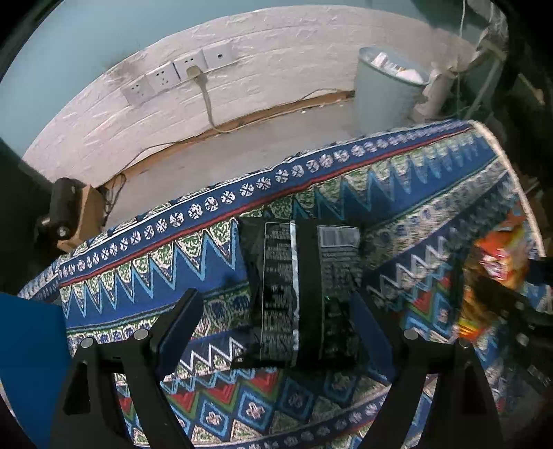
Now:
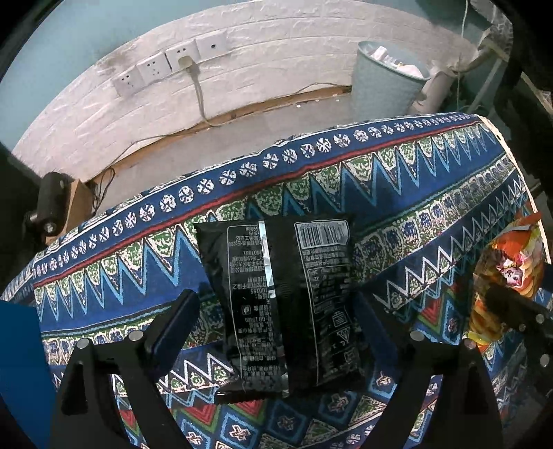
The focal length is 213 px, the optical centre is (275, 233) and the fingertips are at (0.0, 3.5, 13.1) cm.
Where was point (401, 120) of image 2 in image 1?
[395, 133]
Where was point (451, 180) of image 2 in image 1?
[441, 186]
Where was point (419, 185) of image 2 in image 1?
[410, 192]
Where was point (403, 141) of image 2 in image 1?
[396, 153]
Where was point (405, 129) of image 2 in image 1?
[397, 142]
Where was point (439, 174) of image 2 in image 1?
[430, 181]
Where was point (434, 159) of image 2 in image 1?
[425, 168]
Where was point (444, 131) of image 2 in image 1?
[435, 141]
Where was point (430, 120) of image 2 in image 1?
[422, 131]
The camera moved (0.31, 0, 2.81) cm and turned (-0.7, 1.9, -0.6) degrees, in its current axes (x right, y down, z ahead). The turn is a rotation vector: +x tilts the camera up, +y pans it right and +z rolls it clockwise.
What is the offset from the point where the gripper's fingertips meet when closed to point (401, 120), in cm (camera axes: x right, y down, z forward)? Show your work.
In image 1: (395, 133)
Lens distortion: too large to triangulate
Estimated depth ~ 14.0 cm
Right of the camera ~ 10.9 cm
Down from the camera ~ -9.7 cm
From the fingertips = (right, down, depth) - fingertips = (10.9, -9.7, 14.0) - (0.0, 3.5, 13.1) = (10.9, -13.2, 0.9) cm
Between the fingers? no
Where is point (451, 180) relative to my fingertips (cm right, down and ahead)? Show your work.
In image 1: (441, 186)
Lens distortion: too large to triangulate
Estimated depth ~ 13.7 cm
Right of the camera ~ 15.8 cm
Down from the camera ~ -4.7 cm
From the fingertips = (right, down, depth) - fingertips = (15.8, -4.7, 13.7) - (0.0, 3.5, 13.1) = (15.8, -8.2, 0.6) cm
Between the fingers? no
